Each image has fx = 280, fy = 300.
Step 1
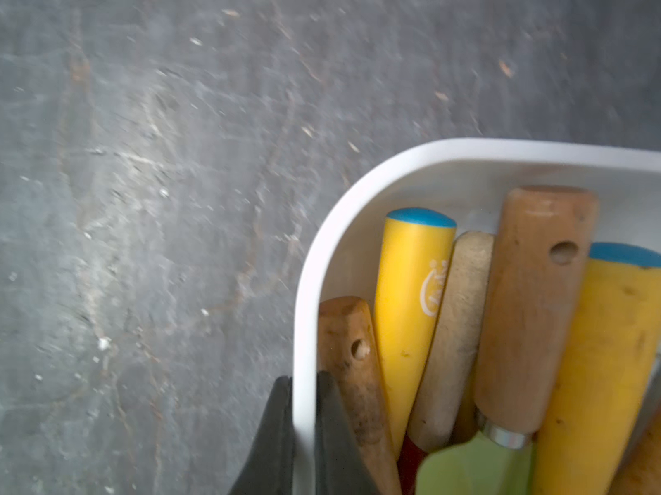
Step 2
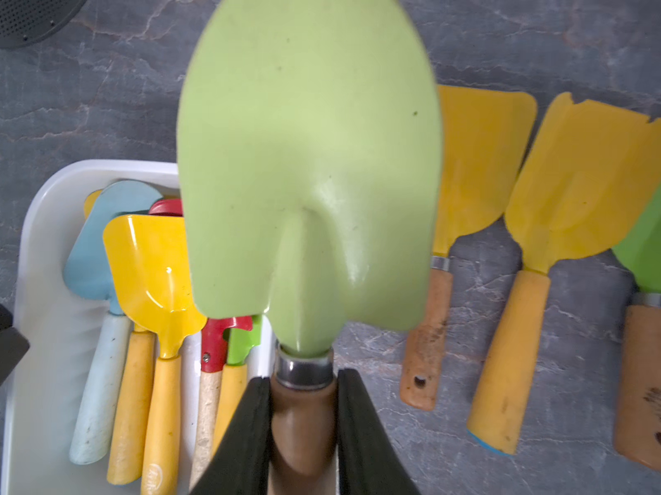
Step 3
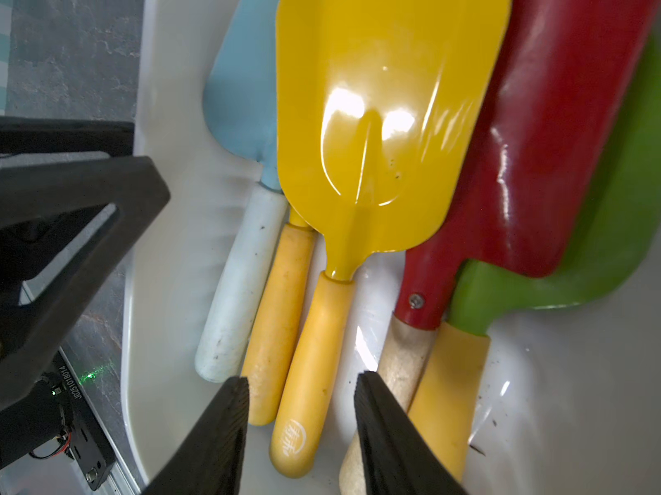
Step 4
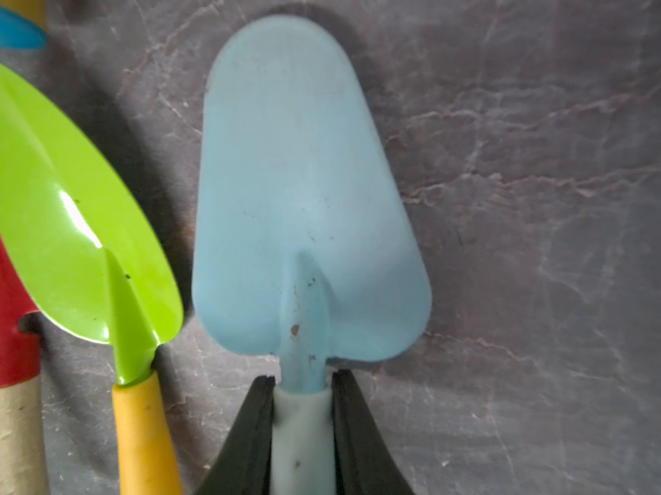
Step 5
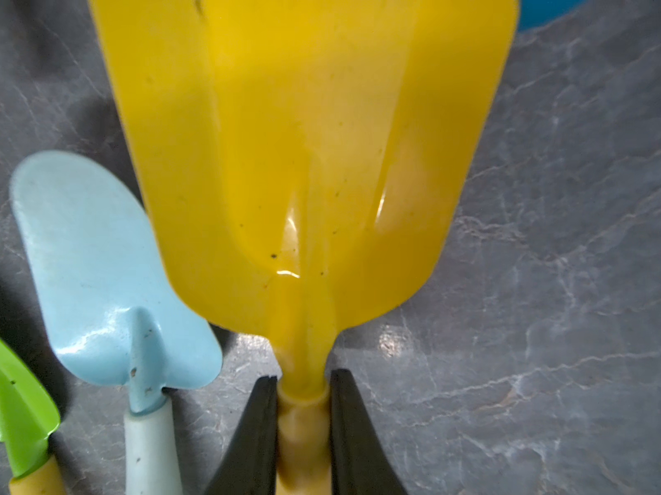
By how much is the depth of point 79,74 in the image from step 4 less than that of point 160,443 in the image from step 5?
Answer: 2.2 centimeters
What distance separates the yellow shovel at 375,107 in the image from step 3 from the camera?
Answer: 9.4 centimeters
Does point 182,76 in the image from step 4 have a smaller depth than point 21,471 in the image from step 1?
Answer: yep
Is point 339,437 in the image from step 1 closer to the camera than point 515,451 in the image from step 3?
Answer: yep
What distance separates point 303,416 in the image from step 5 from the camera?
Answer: 7.5 centimeters
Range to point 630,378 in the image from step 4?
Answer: 9.4 centimeters
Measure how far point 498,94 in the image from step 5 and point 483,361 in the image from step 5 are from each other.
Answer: 8.5 centimeters
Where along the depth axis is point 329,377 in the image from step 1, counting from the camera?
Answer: 8.8 centimeters
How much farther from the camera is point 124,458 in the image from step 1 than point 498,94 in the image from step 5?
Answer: 3.9 centimeters
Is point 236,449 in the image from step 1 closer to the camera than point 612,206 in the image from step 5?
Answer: nope
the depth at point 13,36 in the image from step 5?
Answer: 8.1 centimeters
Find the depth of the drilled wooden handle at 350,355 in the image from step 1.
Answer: 10.5 centimeters
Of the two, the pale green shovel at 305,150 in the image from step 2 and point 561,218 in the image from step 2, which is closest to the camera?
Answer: the pale green shovel at 305,150 in the image from step 2
